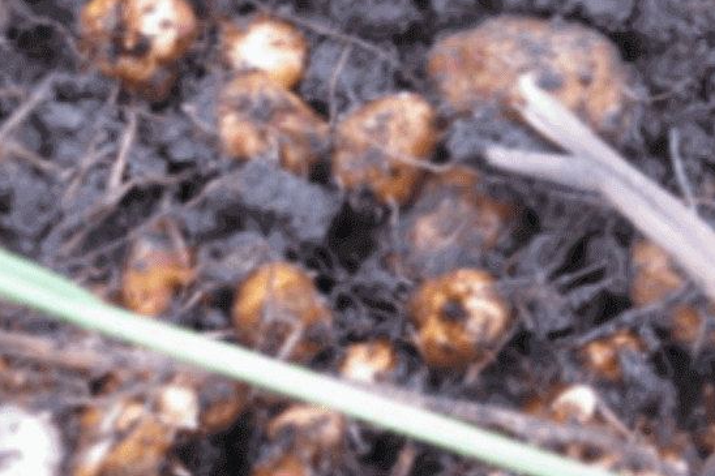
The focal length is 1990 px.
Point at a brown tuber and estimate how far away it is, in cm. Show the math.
Pixel: (538, 58)
Edge pixels: (427, 56), (626, 80)
Size in the image = √((626 - 427)² + (80 - 56)²) = 200 px
Real size ≈ 2.2 cm
Distance from the camera = focal length · real size / size in the image = 1990 · 2.2 / 200 = 21.9 cm
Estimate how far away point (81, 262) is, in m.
0.223
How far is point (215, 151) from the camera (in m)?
0.227
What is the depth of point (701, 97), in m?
0.230
